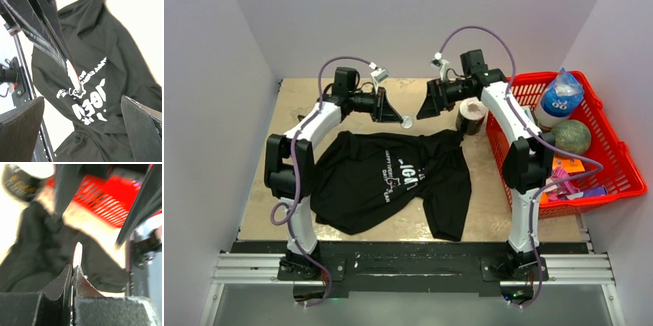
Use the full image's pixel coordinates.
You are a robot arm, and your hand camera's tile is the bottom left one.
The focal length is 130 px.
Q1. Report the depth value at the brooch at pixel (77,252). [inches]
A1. 5.8 in

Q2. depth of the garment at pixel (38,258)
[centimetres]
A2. 30.5 cm

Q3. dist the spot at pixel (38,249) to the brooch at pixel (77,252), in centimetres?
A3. 19.4 cm

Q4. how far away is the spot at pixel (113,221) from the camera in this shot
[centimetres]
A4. 54.8 cm

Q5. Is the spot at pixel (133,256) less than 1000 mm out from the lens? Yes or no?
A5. yes

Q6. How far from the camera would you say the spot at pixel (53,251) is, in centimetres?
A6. 27.5 cm

